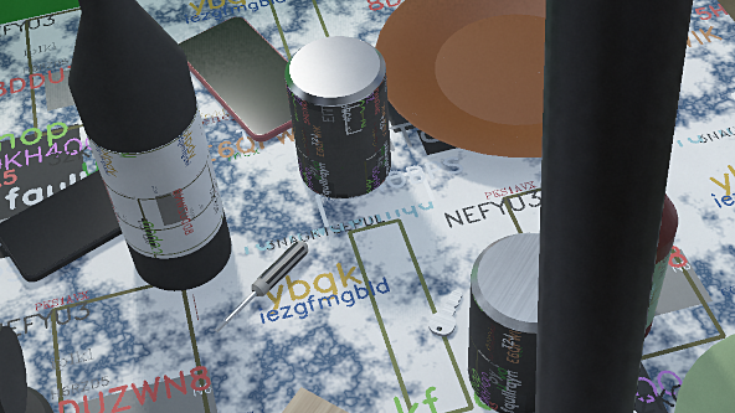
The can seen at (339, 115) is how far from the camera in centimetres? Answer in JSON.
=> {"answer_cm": 75.5}
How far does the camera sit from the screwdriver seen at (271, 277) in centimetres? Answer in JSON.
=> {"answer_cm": 76.9}
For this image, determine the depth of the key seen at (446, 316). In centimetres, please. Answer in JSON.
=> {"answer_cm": 74.9}
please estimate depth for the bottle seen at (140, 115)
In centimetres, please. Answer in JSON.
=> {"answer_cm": 64.4}
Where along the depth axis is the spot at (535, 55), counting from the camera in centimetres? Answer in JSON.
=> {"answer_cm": 91.9}
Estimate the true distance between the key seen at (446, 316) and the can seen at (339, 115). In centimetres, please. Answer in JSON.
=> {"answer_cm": 16.2}
